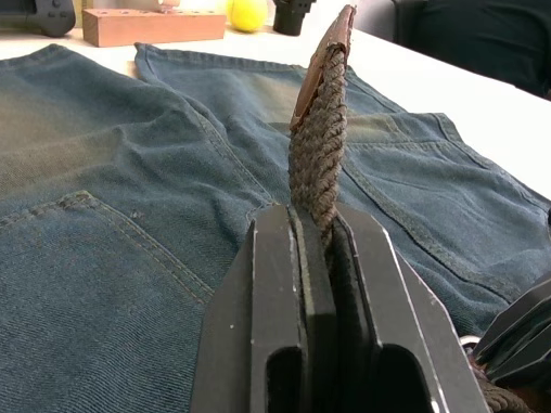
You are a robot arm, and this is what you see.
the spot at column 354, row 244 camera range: 7.0 centimetres
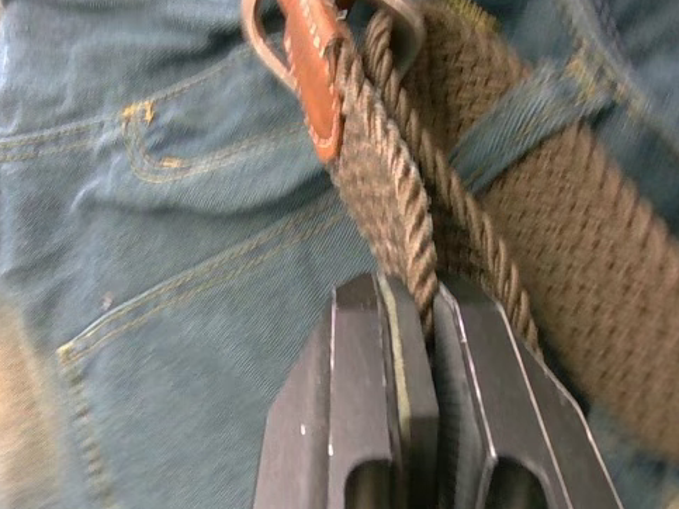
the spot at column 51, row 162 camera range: 25.3 centimetres
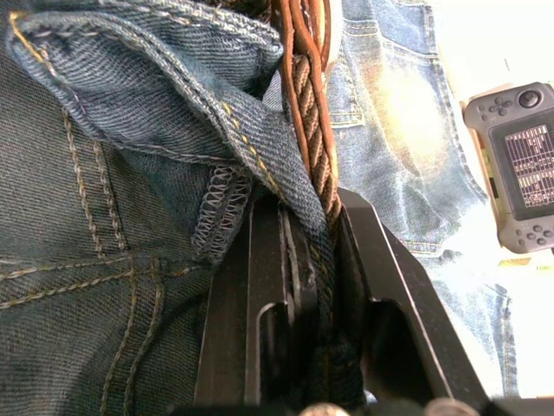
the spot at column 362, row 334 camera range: 6.2 centimetres
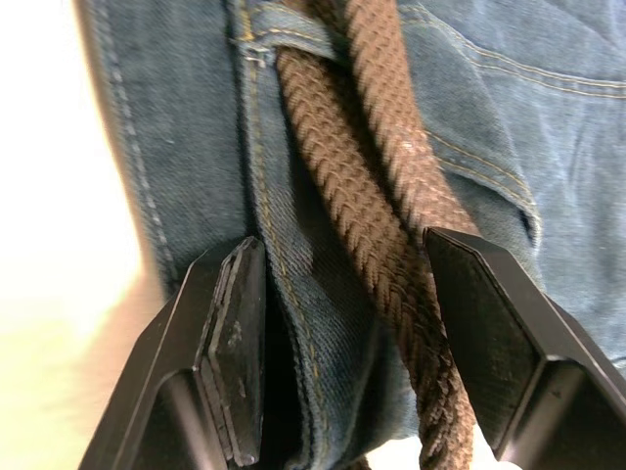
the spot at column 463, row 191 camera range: 12.3 centimetres
